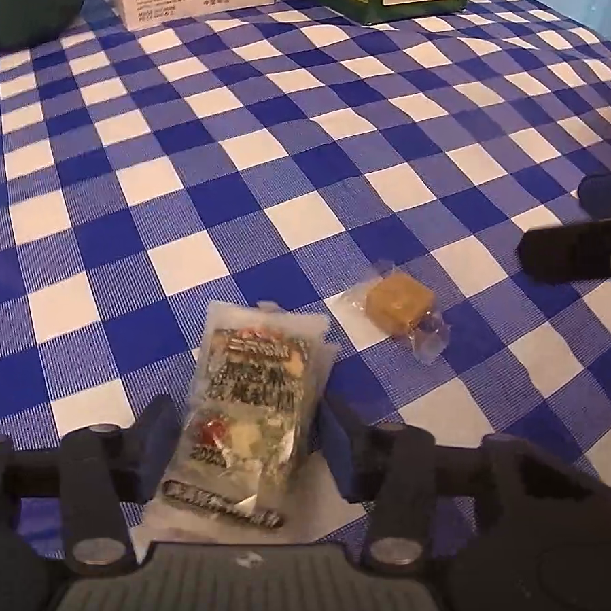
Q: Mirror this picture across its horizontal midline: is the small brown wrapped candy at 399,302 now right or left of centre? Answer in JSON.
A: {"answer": "right"}
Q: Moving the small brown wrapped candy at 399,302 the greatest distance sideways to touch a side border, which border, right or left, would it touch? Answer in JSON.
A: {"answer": "left"}
